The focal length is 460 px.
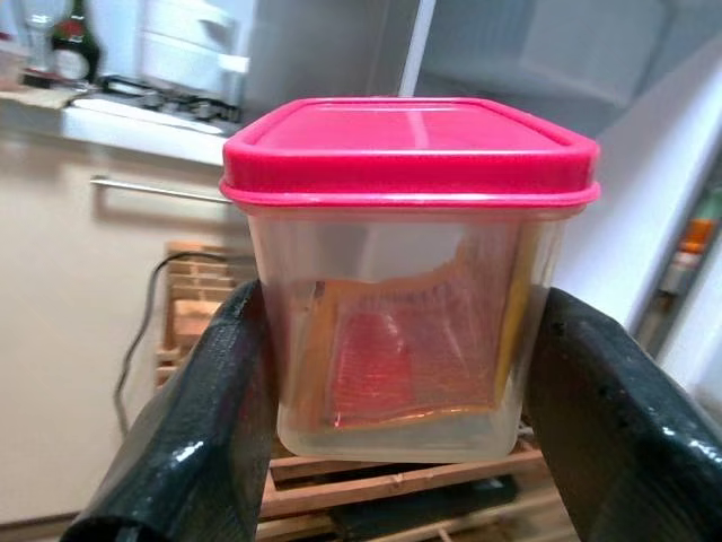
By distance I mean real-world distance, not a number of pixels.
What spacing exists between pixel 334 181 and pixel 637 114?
581 mm

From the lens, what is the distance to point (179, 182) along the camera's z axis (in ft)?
2.166

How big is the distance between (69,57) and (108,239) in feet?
1.647

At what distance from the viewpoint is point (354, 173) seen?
0.064 metres

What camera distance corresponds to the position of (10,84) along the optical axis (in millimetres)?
615

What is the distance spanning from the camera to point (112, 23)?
0.921 m

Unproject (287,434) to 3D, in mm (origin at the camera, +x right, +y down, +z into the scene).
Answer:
(-16, 35, 96)

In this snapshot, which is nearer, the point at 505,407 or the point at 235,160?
the point at 235,160

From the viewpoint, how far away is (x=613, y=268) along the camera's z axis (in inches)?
21.08

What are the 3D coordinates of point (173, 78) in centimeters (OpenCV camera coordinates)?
(-37.2, -36.9, 89.4)

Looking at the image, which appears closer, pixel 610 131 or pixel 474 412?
pixel 474 412

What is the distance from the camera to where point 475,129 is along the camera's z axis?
8.8cm

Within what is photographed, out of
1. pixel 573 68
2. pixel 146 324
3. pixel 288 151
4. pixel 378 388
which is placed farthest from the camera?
pixel 146 324

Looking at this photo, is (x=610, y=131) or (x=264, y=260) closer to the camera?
(x=264, y=260)

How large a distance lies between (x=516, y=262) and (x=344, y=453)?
5.6 cm

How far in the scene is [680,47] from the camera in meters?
0.461

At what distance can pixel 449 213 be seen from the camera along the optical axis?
68 mm

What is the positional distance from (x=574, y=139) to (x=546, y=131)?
0.010 meters

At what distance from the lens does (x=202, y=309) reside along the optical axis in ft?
1.745

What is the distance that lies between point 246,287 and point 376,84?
0.274 m

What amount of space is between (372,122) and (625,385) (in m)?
0.067

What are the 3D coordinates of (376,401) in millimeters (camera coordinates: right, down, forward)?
(3, 27, 92)

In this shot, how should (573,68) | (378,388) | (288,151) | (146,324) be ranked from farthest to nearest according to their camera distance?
(146,324) > (573,68) > (378,388) > (288,151)
